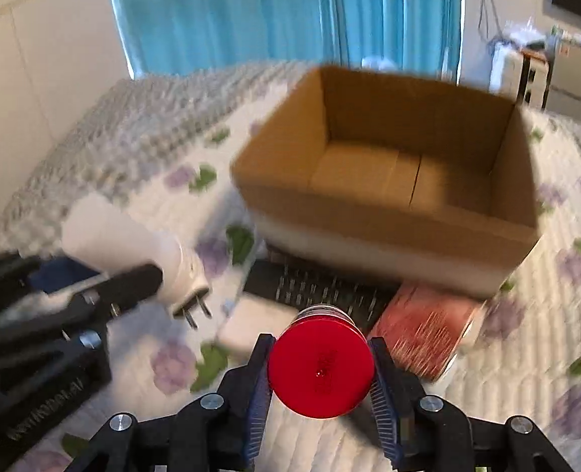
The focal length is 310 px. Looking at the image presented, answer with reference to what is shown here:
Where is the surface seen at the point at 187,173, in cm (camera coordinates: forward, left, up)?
(33.5, 11.7, 7.2)

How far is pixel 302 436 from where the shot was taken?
177 mm

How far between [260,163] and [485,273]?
18.8cm

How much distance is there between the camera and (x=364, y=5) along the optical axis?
5.235 ft

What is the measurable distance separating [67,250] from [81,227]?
1.2 centimetres

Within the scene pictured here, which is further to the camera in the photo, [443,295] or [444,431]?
[443,295]

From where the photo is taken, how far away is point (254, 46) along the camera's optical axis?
4.217ft

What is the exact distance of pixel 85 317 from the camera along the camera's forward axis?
8.2 cm

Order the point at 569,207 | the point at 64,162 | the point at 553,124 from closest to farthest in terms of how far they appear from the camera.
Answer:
the point at 569,207
the point at 553,124
the point at 64,162

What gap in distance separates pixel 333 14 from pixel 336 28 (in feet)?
0.358

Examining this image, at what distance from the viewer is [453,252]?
7.04 inches

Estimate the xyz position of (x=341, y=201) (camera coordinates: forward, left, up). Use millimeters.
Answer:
(185, -30, 21)

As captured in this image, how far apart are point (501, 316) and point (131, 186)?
0.366m

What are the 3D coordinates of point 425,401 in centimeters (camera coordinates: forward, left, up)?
(6.8, -3.5, -4.4)

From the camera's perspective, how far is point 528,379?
0.514 feet

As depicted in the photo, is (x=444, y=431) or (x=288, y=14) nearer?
(x=444, y=431)

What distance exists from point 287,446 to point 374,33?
7.296 feet

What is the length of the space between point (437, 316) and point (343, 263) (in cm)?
8.4

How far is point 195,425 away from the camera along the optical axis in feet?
0.207

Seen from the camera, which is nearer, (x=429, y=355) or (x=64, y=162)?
(x=429, y=355)

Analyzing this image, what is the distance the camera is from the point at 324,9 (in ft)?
5.426

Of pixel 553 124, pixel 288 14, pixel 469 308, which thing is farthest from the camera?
pixel 288 14

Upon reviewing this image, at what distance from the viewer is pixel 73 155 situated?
0.538 m
